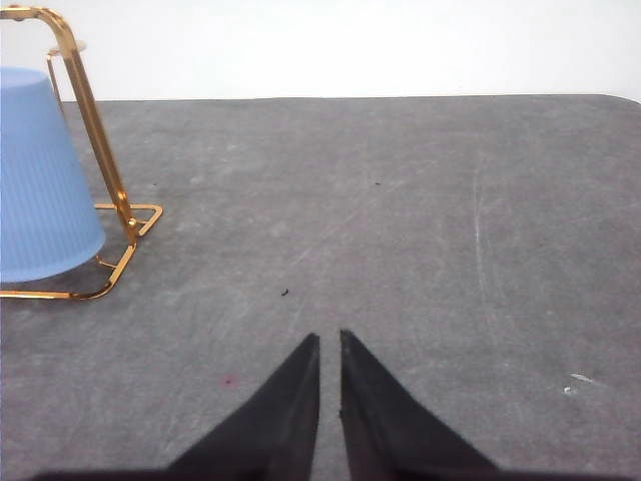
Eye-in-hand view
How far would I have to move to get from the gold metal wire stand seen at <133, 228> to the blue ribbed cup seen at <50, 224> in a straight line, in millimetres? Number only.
92
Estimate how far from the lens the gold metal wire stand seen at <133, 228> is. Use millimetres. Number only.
359
